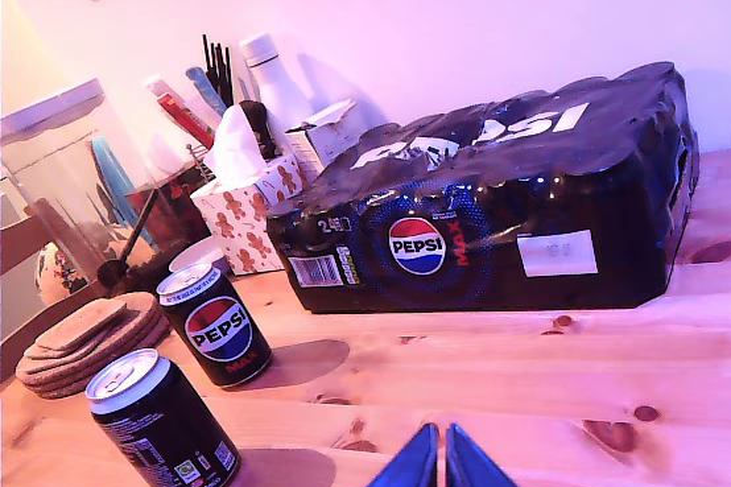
### Suppose a robot must pull the tissue box at column 232, row 211, not push it, so it lines up with the image centre. Which side of the tissue box at column 232, row 211 should the gripper hold, left or right?
right

### If you faced the camera, which of your ears, left or right, would be farther from the tissue box at column 232, row 211?
left

